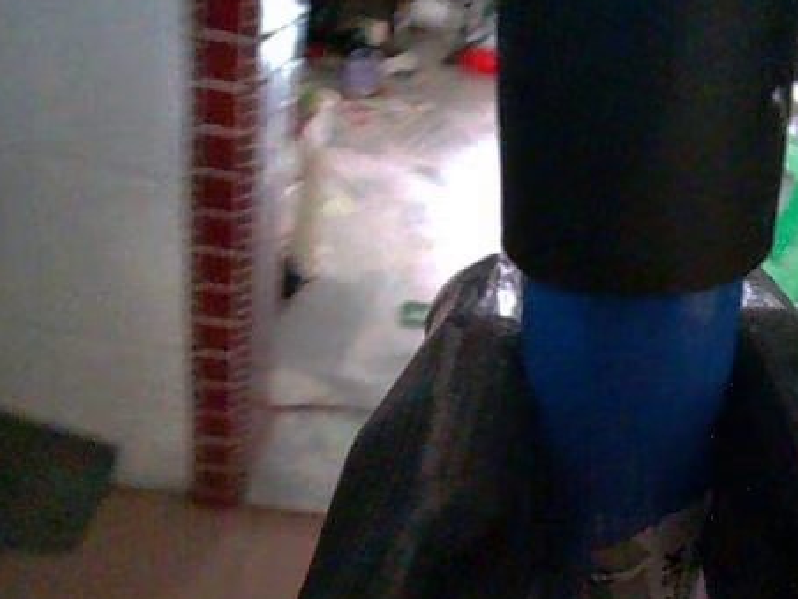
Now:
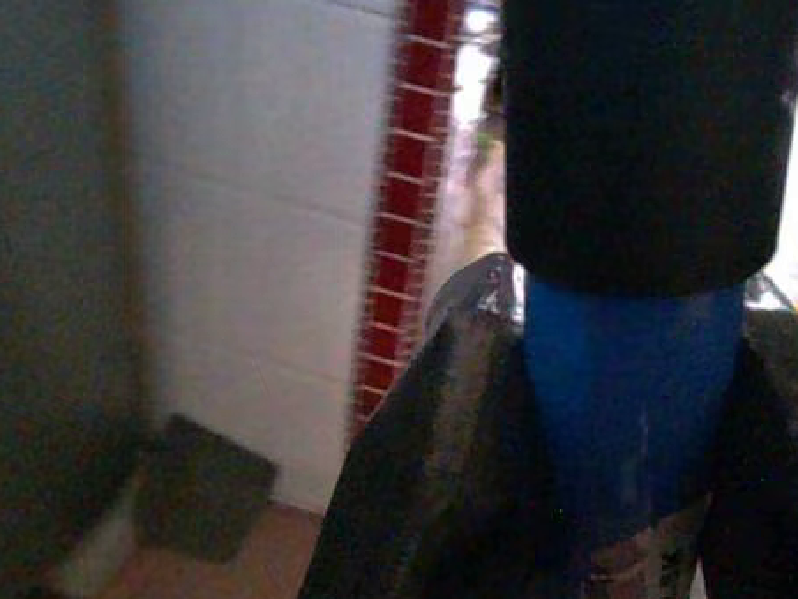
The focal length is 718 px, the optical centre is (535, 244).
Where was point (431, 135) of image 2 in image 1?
[241, 84]
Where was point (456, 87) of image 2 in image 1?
[263, 34]
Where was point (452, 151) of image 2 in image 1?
[267, 100]
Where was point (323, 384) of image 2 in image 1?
[157, 353]
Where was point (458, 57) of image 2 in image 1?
[262, 2]
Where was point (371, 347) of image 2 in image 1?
[204, 309]
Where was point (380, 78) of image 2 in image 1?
[176, 23]
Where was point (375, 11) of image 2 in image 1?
out of view
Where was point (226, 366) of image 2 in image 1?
[43, 347]
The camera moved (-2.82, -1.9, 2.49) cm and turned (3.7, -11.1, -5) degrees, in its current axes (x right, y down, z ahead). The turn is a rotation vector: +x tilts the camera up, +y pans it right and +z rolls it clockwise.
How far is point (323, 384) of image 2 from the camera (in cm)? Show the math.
In image 1: (157, 353)
Lens distortion: small
Without the rotation = (157, 353) rotated by (-3.7, 11.1, 5) degrees = (308, 365)
Shift in y = 365 - 384 = -19 px
Pixels from centre = 365 - 244 = 121 px
Depth = (focal length · move down - pixels from centre · move ahead) / shift = (718 · (-1.9) - 121 · 2.49) / (-19) = (-1364.2 - 301.29) / (-19) = -1665.49 / (-19) = 87.7 cm
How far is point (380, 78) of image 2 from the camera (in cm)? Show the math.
In image 1: (176, 23)
Lens distortion: small
Without the rotation = (176, 23) rotated by (-3.7, 11.1, 5) degrees = (357, 64)
Shift in x = 357 - 380 = -23 px
Pixels from centre = 357 - 535 = -178 px
Depth = (focal length · move right - pixels from centre · move ahead) / shift = (718 · (-2.82) - (-178) · 2.49) / (-23) = (-2024.76 - (-443.22)) / (-23) = -1581.54 / (-23) = 68.8 cm
